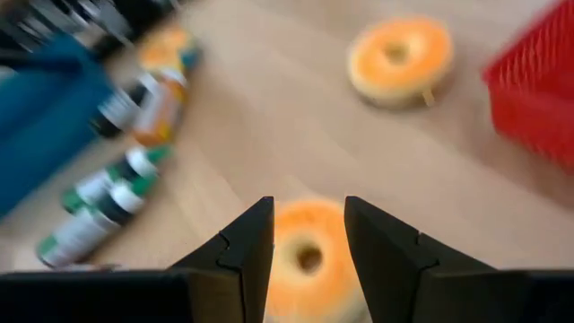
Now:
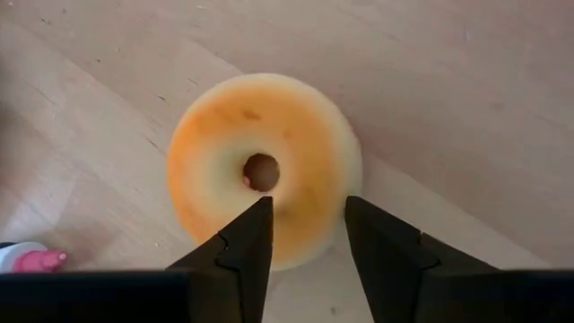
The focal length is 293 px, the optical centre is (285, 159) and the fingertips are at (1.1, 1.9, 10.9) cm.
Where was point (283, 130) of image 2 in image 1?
[326, 227]
